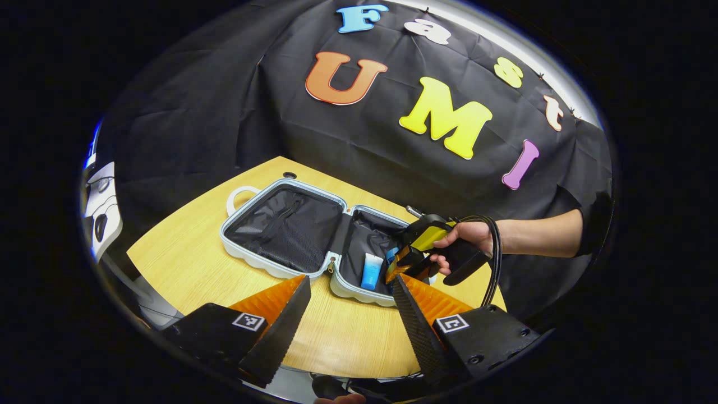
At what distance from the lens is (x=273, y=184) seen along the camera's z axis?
1.431ft

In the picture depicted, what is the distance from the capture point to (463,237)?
24.8 centimetres

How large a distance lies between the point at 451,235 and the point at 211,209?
537 millimetres

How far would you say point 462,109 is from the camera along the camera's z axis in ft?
1.71

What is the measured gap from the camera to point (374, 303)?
0.33 m

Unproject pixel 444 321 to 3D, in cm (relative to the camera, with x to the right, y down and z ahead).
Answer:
(4.5, 6.9, 6.4)

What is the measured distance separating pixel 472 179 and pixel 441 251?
1.839 feet

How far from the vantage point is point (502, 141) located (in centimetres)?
54.3

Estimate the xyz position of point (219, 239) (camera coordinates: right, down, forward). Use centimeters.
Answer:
(-30.0, 8.9, 29.3)

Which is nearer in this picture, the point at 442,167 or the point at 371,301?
the point at 371,301

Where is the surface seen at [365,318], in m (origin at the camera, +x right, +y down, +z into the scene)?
(0.015, 0.261, 0.286)

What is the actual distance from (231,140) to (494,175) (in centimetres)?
119.6

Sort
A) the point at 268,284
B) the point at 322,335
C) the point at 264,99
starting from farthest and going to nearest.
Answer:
the point at 264,99 > the point at 268,284 > the point at 322,335

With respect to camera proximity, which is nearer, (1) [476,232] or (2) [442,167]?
(1) [476,232]

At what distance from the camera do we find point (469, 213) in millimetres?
747

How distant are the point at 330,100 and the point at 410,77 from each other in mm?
337

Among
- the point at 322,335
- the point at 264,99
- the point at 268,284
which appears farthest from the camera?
the point at 264,99

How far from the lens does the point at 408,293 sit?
0.359 feet

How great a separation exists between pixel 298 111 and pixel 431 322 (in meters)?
0.80

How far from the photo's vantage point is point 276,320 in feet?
0.23

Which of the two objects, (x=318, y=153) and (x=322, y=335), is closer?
(x=322, y=335)

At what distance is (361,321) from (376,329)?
37 mm

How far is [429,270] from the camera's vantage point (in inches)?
11.35
